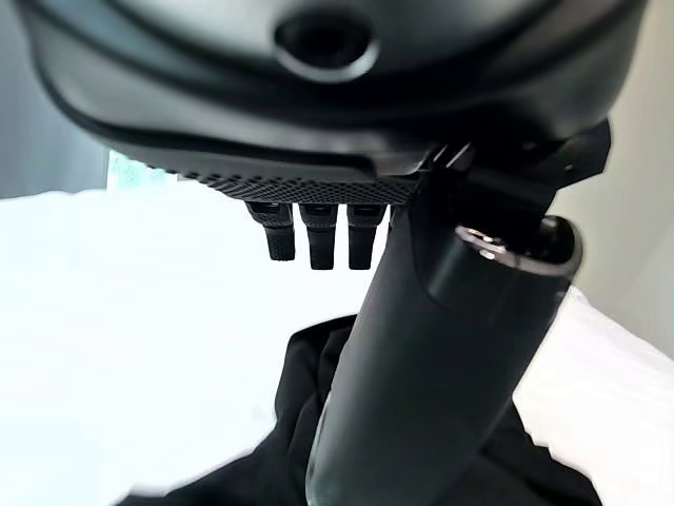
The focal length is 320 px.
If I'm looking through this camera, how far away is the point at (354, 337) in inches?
The point at (354, 337) sits about 3.5 inches away.
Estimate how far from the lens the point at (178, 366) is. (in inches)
About 10.5 inches.
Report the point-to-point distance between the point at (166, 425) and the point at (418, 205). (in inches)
Somewhere around 9.6 inches.
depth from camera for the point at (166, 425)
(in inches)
8.7 inches from the camera.
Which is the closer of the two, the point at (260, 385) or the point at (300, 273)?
It looks like the point at (260, 385) is nearer.
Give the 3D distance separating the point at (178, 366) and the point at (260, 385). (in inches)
2.7 inches
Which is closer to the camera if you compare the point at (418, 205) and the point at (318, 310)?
The point at (418, 205) is in front.
